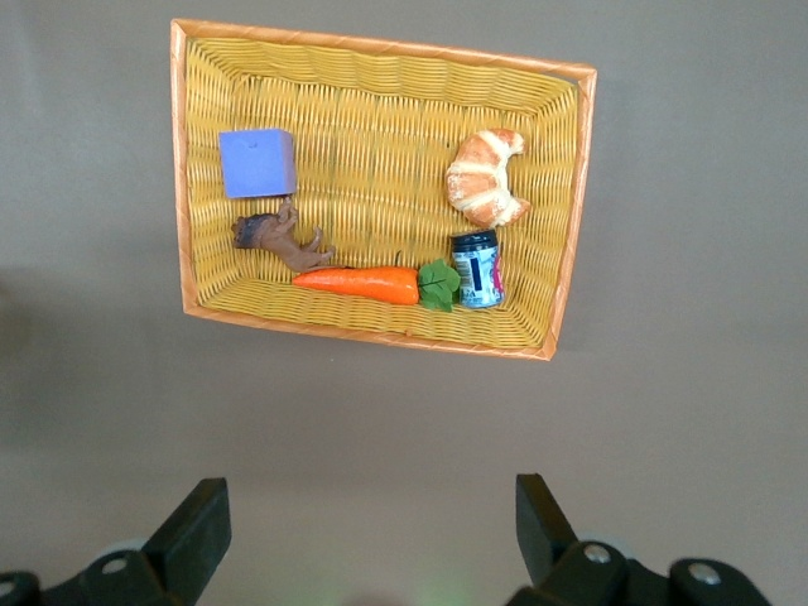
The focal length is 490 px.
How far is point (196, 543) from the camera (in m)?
0.12
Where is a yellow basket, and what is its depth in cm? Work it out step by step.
Position in the image: (380, 112)
Edges: (175, 169), (579, 213)
Size in pixels = sqrt((579 - 175)^2 + (213 - 169)^2) = 406 px
Actual size: about 39.1 cm
Distance = focal length * actual size / size in pixels = 490 * 39.1 / 406 = 47.2 cm
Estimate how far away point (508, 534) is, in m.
0.62
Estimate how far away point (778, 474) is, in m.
0.59
